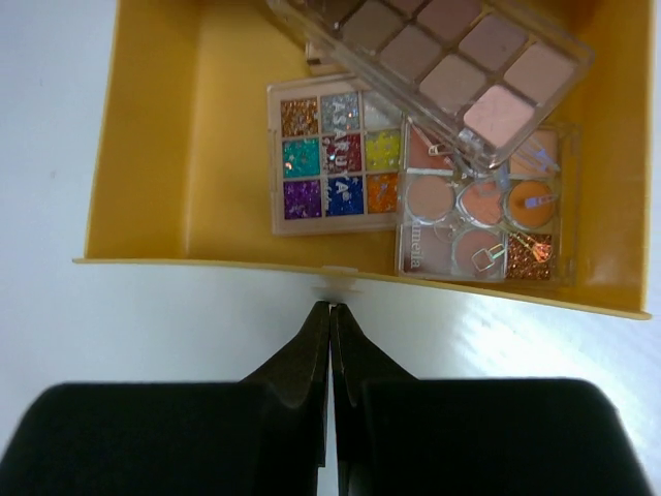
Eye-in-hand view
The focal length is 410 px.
[INFO] pixel x=513, y=322 distance from lens: 17.1 centimetres.
[INFO] foreground pick, pixel x=170, y=328 vs pixel x=530, y=330: Pixel x=530, y=330.
[INFO] pixel x=598, y=161 distance from viewpoint: 14.7 centimetres.
[INFO] greater camera distance (pixel x=29, y=172, pixel x=557, y=191): Pixel x=29, y=172.
[INFO] range to pixel x=561, y=236: 16.0 centimetres.
[INFO] est. distance pixel x=561, y=236 to pixel x=530, y=330: 4.1 centimetres.
